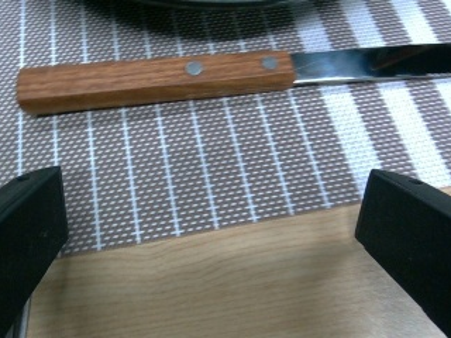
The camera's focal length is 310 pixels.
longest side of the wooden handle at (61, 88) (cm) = 9.4
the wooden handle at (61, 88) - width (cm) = 1.4
